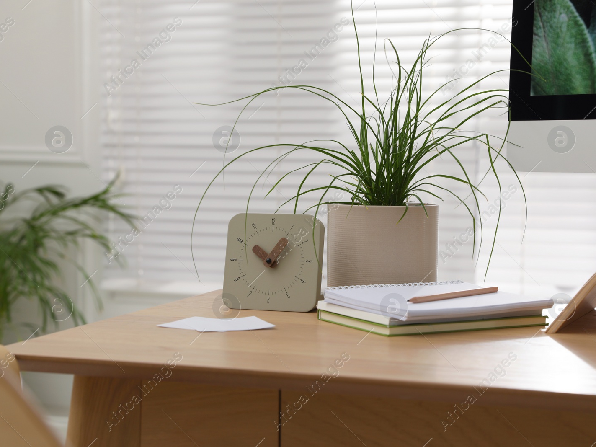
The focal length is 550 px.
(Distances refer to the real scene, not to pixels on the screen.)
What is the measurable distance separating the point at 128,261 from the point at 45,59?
875mm

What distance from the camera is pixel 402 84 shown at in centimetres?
202

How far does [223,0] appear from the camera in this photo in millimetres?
2134

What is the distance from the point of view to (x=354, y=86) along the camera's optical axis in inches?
80.1

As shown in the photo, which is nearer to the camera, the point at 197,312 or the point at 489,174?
the point at 197,312

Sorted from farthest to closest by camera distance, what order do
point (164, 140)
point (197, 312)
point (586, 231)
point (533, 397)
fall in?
point (164, 140) → point (586, 231) → point (197, 312) → point (533, 397)

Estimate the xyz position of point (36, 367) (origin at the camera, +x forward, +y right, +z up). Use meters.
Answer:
(0.68, -0.32, -0.18)

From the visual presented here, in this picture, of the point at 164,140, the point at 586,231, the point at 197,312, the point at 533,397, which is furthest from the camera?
the point at 164,140

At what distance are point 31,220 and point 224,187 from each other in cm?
73

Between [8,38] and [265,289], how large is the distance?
1888mm

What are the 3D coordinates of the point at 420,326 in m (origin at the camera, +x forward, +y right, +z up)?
(0.82, 0.18, -0.15)

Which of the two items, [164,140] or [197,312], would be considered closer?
[197,312]

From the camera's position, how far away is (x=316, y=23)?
6.73ft

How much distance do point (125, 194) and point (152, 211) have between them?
13cm

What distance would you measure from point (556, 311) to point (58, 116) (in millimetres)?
1985

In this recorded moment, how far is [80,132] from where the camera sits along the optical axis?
2.23m

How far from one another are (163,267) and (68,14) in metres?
1.07

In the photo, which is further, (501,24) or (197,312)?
(501,24)

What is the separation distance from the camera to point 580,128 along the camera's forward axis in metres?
0.96

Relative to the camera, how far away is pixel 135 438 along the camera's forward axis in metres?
0.82

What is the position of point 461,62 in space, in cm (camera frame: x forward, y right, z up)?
(195, 58, 57)

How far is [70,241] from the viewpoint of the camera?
2198 millimetres

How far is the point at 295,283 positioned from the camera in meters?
1.02
